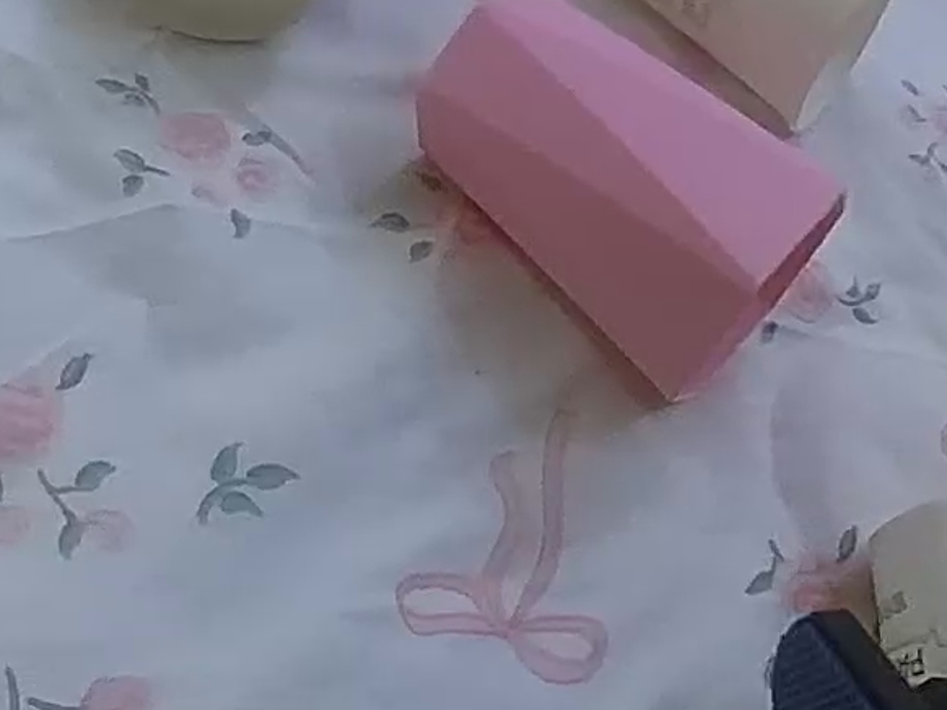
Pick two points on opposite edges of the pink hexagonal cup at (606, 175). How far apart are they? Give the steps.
Actual span ≈ 5.6 cm
Edge pixels: (532, 259), (692, 81)
Span in pixels = √((692 − 532)² + (259 − 81)²) = 239 px
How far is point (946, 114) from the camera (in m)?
0.299
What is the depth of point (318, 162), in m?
0.260
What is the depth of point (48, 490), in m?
0.210
